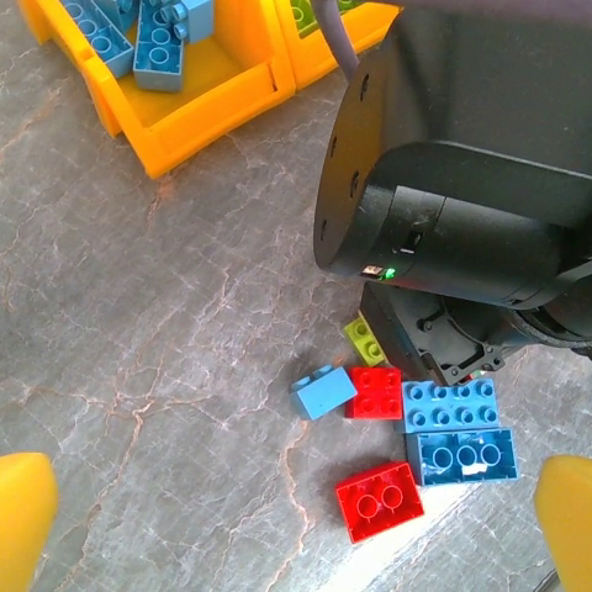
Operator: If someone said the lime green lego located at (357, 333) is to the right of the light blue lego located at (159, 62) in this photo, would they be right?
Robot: Yes
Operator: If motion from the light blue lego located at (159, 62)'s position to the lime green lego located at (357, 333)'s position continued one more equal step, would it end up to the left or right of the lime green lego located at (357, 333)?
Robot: Right
